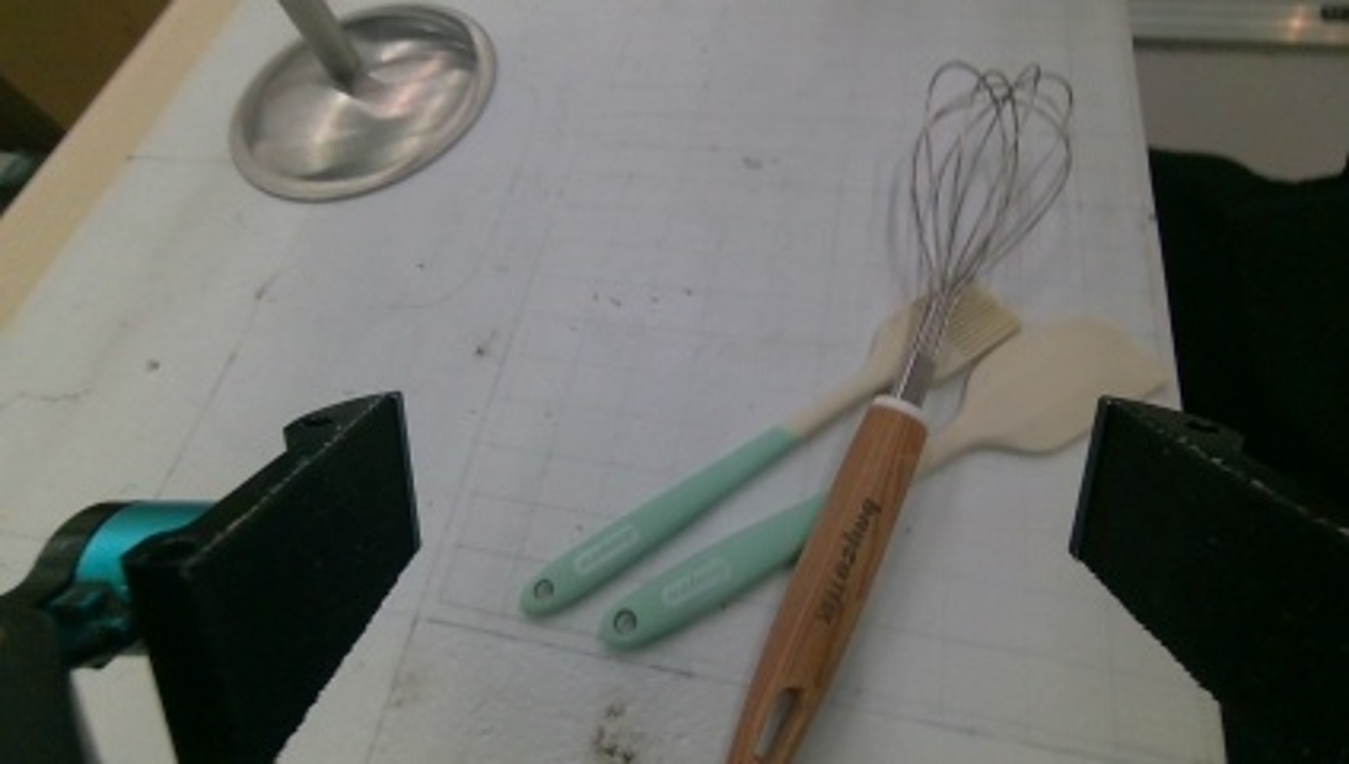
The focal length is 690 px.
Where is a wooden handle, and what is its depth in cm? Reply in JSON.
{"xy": [844, 549], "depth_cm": 20.7}
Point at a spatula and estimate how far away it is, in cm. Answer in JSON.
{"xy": [1070, 361], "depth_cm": 24.8}
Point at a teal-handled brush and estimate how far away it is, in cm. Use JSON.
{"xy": [644, 530], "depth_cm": 23.7}
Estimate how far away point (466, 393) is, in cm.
27.7
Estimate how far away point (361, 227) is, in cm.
32.7
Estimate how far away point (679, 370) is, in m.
0.269
